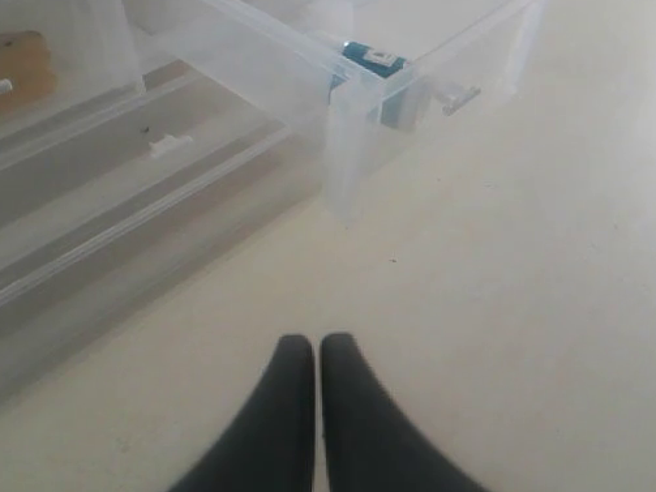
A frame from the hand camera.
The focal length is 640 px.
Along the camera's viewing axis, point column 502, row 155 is 53.9 cm out.
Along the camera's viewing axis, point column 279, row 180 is 49.6 cm out.
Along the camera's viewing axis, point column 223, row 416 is 36.5 cm out.
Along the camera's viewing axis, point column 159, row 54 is 36.8 cm out.
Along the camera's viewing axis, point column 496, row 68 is 66.3 cm out.
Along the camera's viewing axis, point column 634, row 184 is 49.3 cm out.
